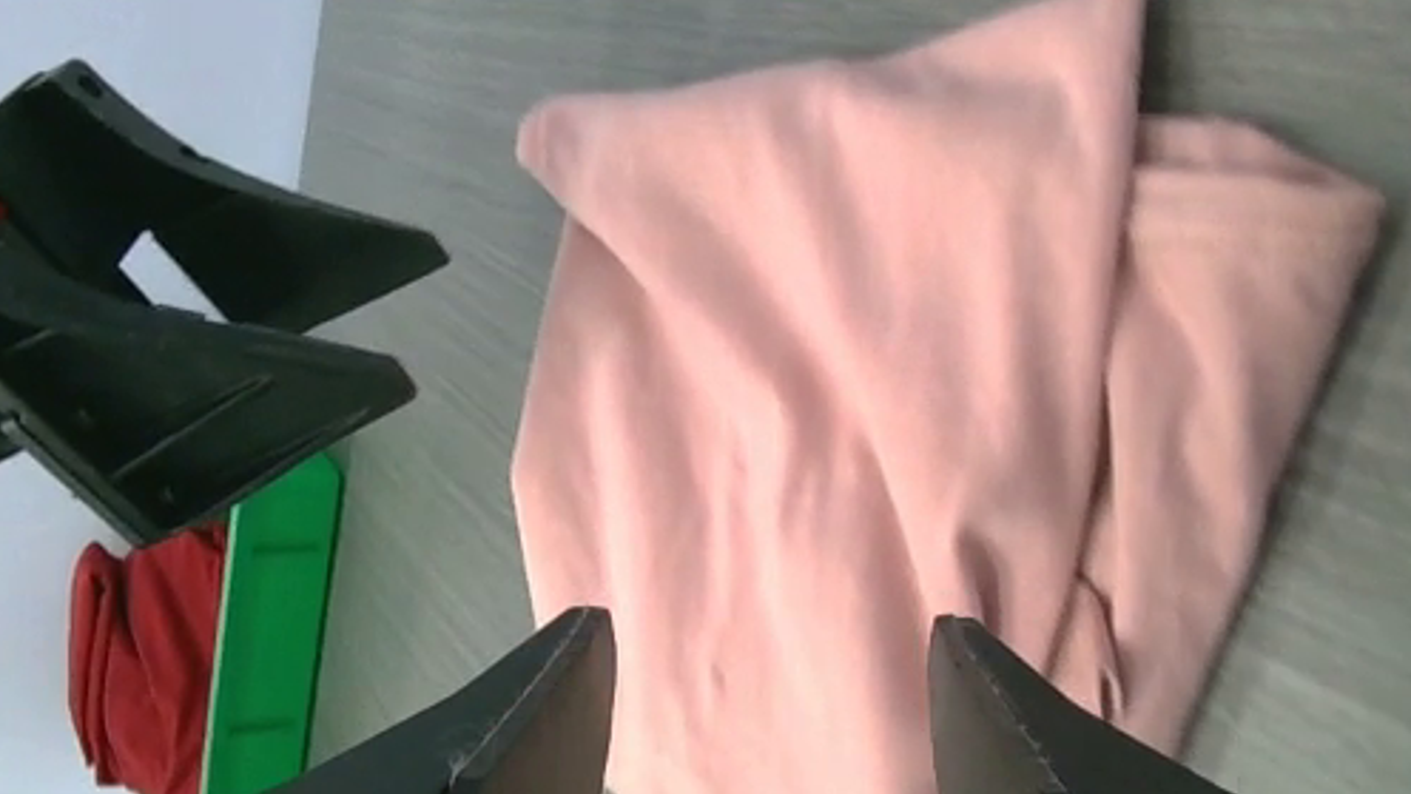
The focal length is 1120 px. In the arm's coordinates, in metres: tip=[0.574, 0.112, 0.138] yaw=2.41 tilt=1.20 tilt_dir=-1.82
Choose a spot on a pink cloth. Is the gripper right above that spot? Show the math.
Pink cloth: at (917, 334)
Going straight down, the gripper lands at: (1187, 632)
Error right in the image: about -0.050 m
Error up in the image: about 0.064 m
Image right, in the arm's axes = (cos(yaw), sin(yaw)) = (cos(2.41), sin(2.41)) = (-0.744, 0.668)
Image up, in the arm's axes = (-sin(yaw), cos(yaw)) = (-0.668, -0.744)
Move = error right * image right + error up * image up = -0.050 * (-0.744, 0.668) + 0.064 * (-0.668, -0.744) = (-0.006, -0.081) m
Target = tip + move = (0.574, 0.112) + (-0.006, -0.081) = (0.568, 0.031) m
Distance to move = sqrt((-0.006)^2 + (-0.081)^2) = 0.081 m
Lined up (within 0.02 m)? 0.081 >= 0.02, so no
